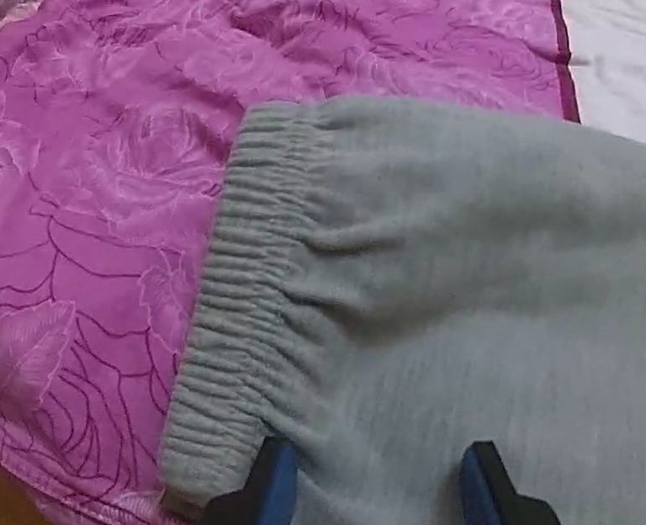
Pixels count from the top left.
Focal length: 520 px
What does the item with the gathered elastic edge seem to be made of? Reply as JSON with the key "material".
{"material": "fabric"}
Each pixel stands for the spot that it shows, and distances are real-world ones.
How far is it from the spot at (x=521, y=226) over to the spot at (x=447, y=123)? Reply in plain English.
Straight line: 0.039 meters.
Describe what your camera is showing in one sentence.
A grey piece of clothing with a gathered elastic band lies on a pink-purple floral cloth, with the two dark gripper tips at the bottom of the view.
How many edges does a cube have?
12 edges
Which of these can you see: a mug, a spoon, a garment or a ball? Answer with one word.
Garment
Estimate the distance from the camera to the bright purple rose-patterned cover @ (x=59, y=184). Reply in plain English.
Depth: 0.199 meters.
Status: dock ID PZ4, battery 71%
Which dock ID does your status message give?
PZ4
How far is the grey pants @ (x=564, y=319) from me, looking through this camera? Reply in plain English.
The grey pants @ (x=564, y=319) sit about 0.140 meters away.
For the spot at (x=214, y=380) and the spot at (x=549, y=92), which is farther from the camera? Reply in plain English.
Probably the spot at (x=549, y=92).
